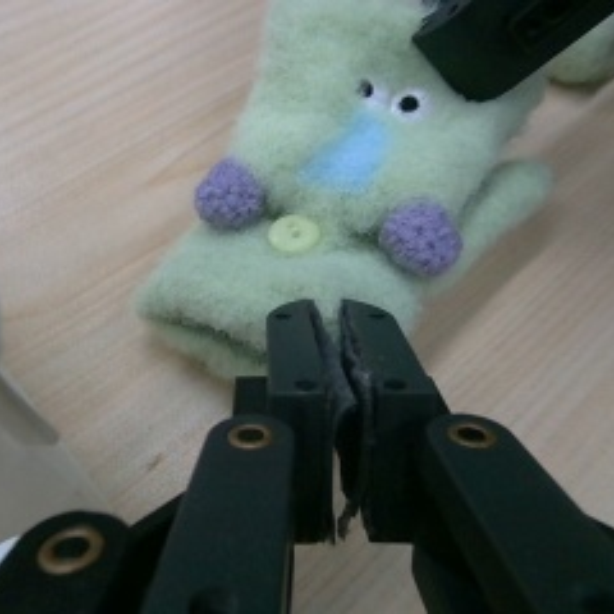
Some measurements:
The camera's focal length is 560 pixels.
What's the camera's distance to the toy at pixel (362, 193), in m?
0.106 m

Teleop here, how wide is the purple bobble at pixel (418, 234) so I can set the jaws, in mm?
14 mm

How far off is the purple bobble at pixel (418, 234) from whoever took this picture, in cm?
9.9 cm

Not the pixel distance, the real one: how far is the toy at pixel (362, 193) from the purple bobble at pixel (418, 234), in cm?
1.5 cm

